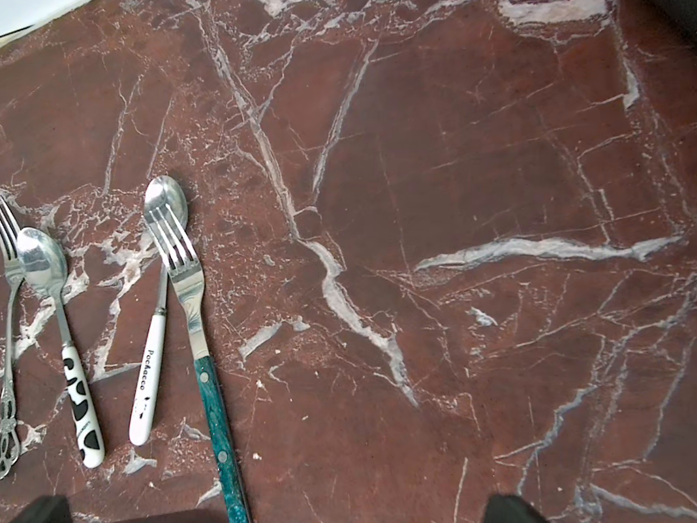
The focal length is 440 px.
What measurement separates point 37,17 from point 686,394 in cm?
59.1

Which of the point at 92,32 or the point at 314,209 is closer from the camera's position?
the point at 314,209

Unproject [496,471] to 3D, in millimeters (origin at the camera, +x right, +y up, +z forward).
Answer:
(74, -102, 245)

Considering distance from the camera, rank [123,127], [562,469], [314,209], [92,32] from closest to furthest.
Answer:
[562,469] → [314,209] → [123,127] → [92,32]

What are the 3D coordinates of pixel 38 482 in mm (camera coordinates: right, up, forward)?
(-221, -148, 278)

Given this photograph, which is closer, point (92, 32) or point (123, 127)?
point (123, 127)

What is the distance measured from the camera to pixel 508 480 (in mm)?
243

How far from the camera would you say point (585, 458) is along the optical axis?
0.793ft

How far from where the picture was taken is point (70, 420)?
287 millimetres

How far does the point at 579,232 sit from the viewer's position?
0.271m

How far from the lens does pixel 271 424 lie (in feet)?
0.875

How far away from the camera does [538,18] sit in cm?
31.0

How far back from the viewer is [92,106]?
1.176 ft

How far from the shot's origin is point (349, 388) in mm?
266

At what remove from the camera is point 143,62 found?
0.360m

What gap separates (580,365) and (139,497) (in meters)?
0.271

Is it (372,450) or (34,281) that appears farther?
(34,281)

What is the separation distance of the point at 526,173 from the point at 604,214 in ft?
0.147

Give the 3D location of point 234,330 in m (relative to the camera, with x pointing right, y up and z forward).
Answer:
(-0.078, -0.043, 0.286)

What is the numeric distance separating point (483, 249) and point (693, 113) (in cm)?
12.9

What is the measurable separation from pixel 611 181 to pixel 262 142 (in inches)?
8.55

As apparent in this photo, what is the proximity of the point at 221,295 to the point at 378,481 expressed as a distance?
5.74 inches

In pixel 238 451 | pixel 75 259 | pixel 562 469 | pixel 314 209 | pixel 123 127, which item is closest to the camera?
pixel 562 469
